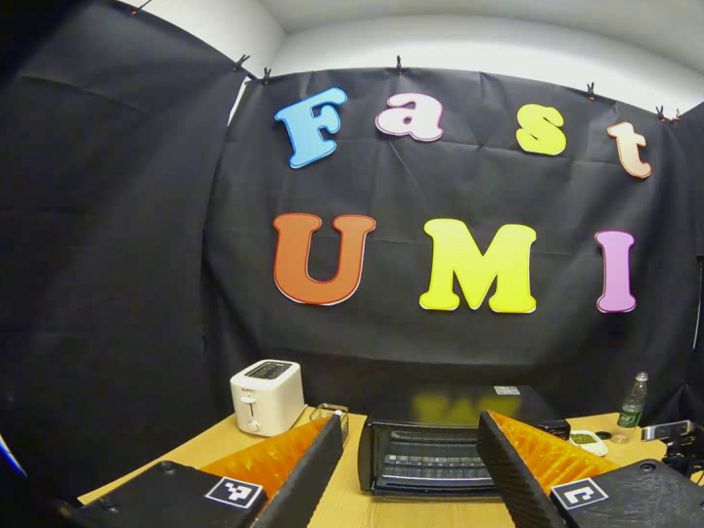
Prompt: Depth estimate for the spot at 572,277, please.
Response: 31.7 inches

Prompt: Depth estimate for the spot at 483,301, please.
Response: 34.1 inches

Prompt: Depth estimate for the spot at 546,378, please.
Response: 30.5 inches

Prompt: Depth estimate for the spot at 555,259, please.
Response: 33.0 inches

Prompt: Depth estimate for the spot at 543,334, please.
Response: 31.5 inches

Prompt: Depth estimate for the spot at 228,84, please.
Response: 37.6 inches

